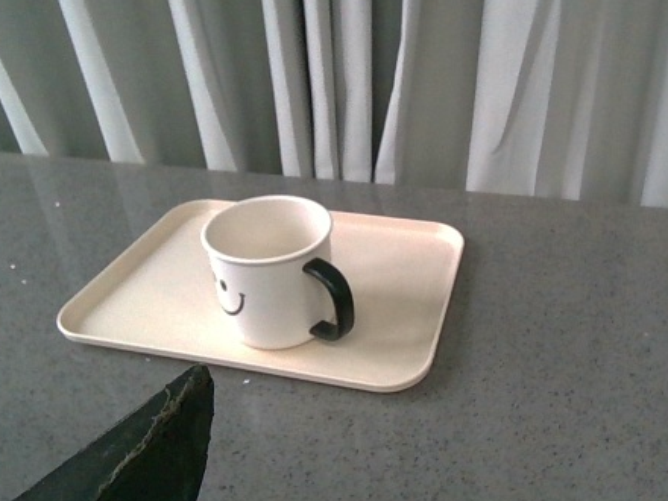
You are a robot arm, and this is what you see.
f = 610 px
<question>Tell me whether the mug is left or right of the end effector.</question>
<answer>left</answer>
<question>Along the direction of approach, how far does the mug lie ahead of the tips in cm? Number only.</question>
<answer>27.1</answer>
